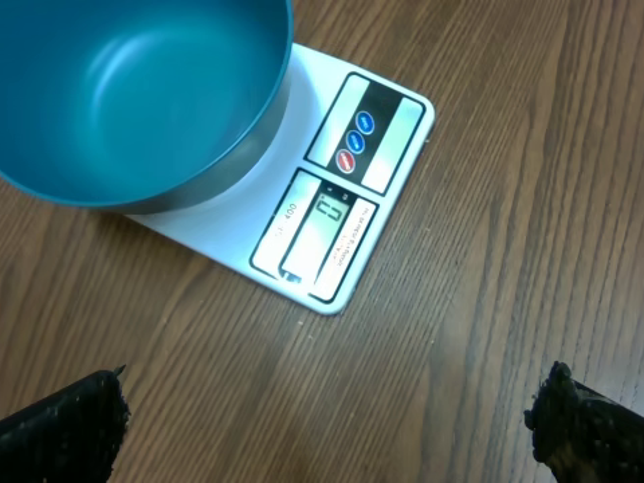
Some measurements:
<question>Under 9 inches from my fingertips to the display at column 315, row 230? Format: JSON</question>
<answer>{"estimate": true}</answer>
